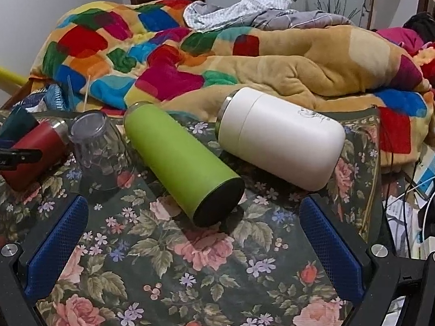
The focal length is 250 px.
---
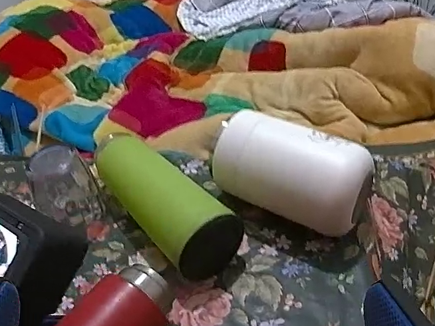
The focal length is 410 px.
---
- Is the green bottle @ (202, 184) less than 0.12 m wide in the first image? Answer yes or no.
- Yes
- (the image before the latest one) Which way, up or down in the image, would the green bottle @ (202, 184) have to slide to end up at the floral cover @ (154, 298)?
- Down
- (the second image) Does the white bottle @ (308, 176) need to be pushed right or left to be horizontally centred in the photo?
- Left
